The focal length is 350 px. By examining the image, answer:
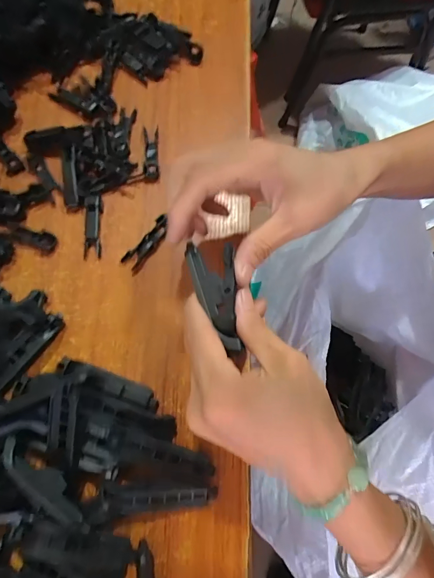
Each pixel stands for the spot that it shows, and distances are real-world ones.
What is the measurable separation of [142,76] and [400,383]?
1.554 feet

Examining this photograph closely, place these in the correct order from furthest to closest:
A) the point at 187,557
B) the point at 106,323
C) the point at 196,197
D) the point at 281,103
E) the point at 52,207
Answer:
1. the point at 281,103
2. the point at 52,207
3. the point at 106,323
4. the point at 187,557
5. the point at 196,197

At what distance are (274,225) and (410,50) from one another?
1016 mm

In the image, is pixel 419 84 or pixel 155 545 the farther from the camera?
pixel 419 84

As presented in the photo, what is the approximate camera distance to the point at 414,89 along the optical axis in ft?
2.761

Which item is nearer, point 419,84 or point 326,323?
point 326,323

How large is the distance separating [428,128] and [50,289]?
1.146 ft

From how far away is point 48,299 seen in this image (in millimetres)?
285

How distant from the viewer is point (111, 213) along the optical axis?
309 millimetres

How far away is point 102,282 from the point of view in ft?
0.949

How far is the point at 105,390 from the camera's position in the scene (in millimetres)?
247

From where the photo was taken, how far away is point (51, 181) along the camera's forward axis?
1.037ft

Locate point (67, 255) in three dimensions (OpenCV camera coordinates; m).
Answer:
(-0.127, -0.029, 0.298)

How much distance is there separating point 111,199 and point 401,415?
380 millimetres

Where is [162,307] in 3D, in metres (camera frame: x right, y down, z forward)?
(-0.043, 0.014, 0.279)

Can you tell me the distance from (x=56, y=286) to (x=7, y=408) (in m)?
0.098

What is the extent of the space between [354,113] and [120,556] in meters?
0.940

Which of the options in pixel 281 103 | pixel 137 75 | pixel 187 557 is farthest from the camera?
pixel 281 103

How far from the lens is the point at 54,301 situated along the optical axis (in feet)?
0.933

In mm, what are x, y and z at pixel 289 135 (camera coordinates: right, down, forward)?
(218, -458, 1048)

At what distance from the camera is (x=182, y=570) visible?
22.7 cm

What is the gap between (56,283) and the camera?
11.42 inches

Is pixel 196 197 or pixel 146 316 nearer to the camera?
pixel 196 197
